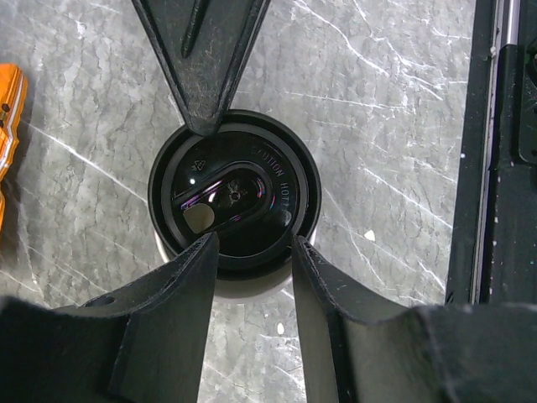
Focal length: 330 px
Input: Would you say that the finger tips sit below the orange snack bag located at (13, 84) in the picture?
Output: Yes.
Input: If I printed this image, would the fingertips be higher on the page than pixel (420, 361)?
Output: Yes.
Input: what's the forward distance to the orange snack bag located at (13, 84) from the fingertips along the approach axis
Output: Roughly 5.4 in.
